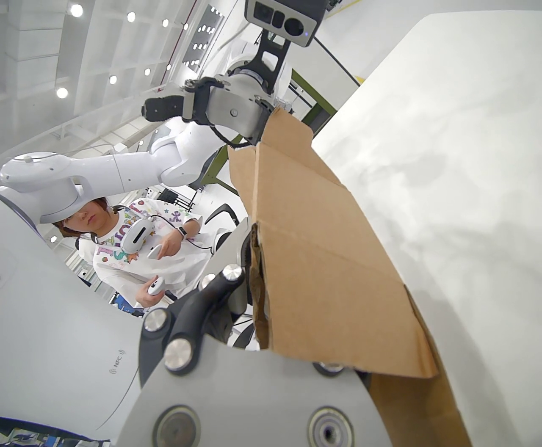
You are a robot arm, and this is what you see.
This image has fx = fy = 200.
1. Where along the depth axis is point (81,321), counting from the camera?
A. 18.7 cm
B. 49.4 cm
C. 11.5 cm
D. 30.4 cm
D
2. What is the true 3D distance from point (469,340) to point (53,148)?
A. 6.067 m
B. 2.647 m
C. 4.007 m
A
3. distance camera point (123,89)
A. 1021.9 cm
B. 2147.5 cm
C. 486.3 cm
C
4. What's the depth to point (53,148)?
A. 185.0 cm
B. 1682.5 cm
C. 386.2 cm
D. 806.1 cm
C
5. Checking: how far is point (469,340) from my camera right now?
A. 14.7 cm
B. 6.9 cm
A
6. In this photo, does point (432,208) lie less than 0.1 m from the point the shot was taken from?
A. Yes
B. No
B
